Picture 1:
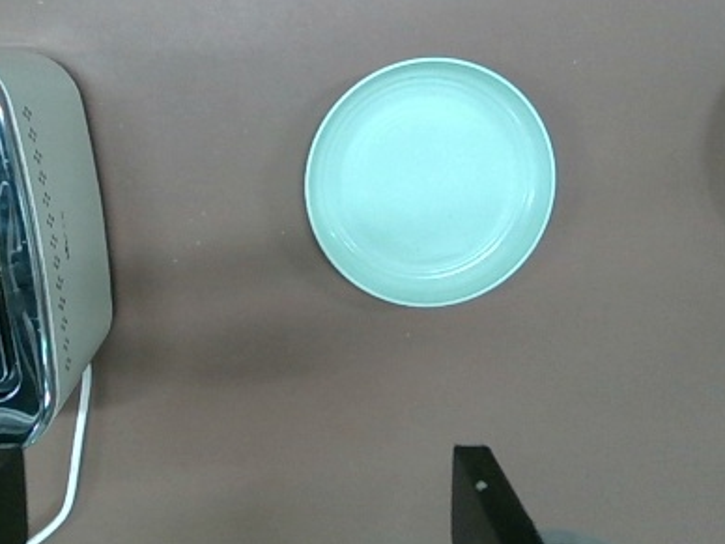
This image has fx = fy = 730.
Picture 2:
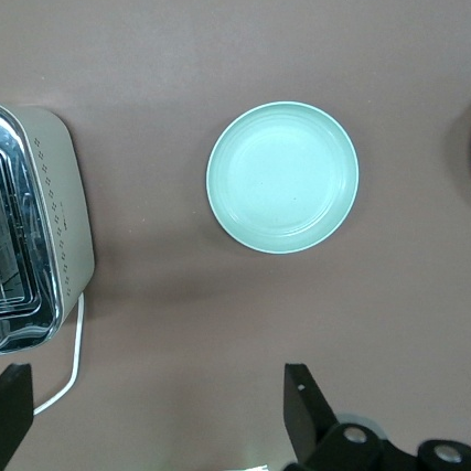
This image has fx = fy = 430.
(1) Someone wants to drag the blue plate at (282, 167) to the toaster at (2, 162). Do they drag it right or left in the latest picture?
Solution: Left.
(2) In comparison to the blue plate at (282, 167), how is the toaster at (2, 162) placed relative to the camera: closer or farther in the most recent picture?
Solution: Closer.
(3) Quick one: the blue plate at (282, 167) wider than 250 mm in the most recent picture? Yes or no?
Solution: No.
